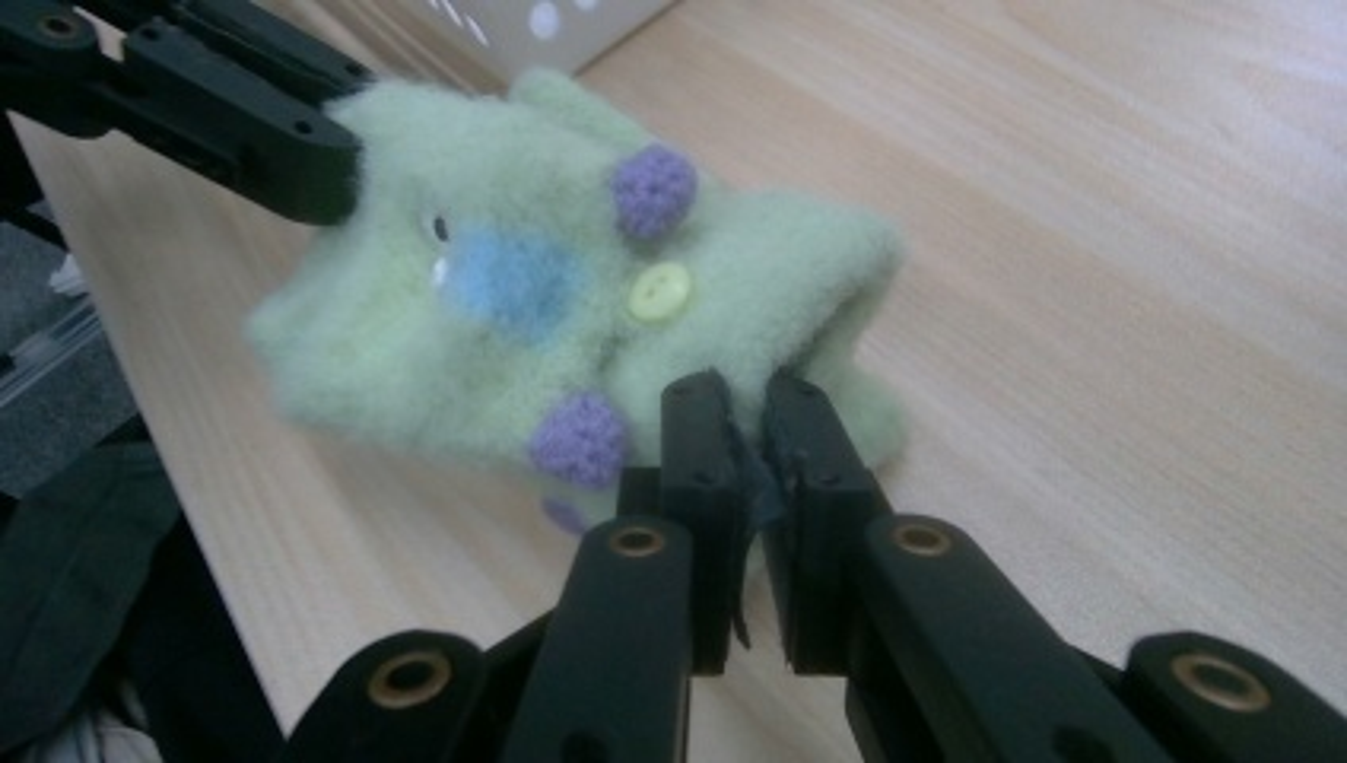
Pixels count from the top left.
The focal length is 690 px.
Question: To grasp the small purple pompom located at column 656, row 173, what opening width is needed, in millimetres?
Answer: It's about 12mm across.

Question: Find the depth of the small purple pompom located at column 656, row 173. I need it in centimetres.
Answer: I'd estimate 10cm.

